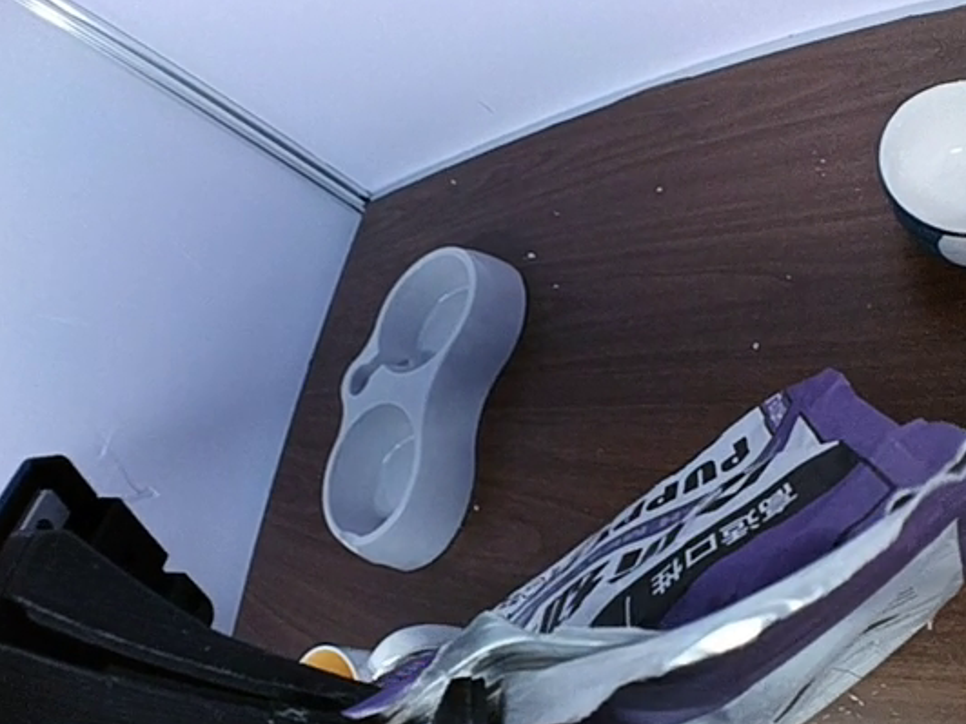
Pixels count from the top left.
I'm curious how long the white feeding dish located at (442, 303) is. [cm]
28.4 centimeters.
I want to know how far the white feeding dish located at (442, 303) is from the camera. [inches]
23.7 inches.
